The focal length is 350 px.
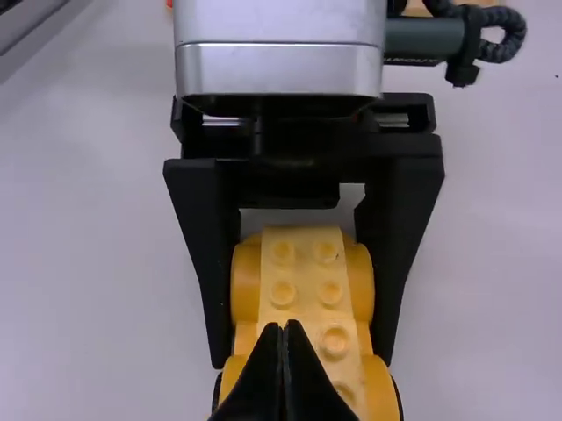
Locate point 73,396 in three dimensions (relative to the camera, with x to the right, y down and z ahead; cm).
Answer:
(-8.4, 7.3, 13.8)

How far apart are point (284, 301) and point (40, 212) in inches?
6.71

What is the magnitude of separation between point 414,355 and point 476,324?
0.113ft

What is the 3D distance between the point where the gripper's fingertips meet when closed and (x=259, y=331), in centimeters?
2.6

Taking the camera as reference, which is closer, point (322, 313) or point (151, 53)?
point (322, 313)

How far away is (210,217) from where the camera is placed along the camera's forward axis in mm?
120

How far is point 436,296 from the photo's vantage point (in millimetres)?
164

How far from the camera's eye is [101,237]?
0.19 meters

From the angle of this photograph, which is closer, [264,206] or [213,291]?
[213,291]

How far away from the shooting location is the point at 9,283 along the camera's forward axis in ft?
0.56

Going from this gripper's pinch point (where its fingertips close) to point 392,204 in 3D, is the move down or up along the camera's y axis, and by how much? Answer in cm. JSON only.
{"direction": "up", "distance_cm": 3.8}

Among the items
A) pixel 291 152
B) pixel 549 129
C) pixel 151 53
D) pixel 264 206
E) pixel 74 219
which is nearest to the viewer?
pixel 291 152

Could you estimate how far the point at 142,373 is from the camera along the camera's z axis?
14.3 cm

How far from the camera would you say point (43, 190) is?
215mm

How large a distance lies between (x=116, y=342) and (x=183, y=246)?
5.6 cm

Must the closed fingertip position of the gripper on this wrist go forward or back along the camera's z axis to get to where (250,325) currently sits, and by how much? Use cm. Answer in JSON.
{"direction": "forward", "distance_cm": 3.0}

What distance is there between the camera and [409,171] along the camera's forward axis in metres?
0.12

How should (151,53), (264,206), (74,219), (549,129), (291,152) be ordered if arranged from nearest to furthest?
1. (291,152)
2. (264,206)
3. (74,219)
4. (549,129)
5. (151,53)

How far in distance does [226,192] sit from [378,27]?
0.08m

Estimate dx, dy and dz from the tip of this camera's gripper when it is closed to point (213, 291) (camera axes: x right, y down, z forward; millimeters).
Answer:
(-25, -7, 30)

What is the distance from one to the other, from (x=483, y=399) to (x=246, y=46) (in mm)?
153

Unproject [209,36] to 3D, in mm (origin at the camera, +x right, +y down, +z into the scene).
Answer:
(-14, -34, 66)

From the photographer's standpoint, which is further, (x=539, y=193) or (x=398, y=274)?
(x=539, y=193)

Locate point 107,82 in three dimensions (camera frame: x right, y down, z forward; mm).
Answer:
(-155, -118, 304)

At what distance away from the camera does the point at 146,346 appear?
0.15 meters

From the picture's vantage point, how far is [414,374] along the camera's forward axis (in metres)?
0.14

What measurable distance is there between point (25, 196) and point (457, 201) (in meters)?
0.27
